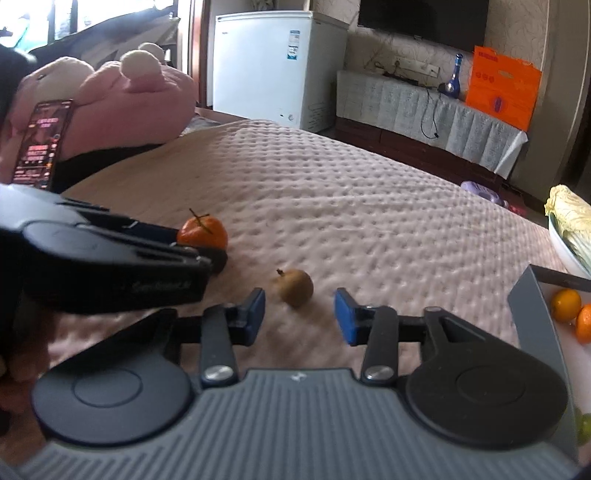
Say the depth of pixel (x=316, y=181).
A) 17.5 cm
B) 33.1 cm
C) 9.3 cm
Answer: B
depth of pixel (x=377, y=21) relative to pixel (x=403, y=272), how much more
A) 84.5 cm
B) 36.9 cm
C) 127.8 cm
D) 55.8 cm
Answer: C
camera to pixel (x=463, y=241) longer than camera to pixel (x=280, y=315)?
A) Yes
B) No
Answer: A
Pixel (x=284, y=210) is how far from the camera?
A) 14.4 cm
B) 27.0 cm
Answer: B
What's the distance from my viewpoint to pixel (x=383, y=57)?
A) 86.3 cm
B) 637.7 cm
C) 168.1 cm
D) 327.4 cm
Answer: C
